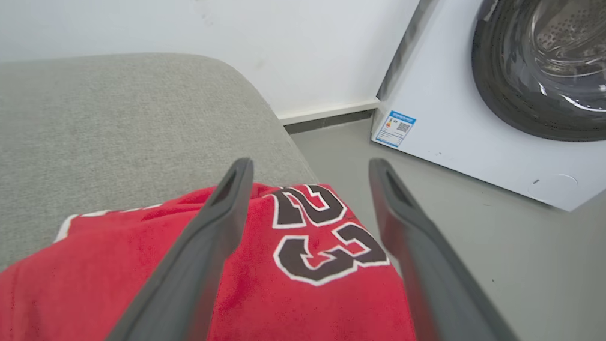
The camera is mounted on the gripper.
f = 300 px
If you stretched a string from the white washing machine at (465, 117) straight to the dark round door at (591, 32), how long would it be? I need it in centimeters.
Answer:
29.7 cm
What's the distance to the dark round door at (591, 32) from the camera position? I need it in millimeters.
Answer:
537 mm
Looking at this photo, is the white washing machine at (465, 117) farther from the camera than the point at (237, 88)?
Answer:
yes
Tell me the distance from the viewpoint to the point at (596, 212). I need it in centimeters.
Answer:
92.2 cm
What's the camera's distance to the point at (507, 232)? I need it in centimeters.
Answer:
80.4 cm
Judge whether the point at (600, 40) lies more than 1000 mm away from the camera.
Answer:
no
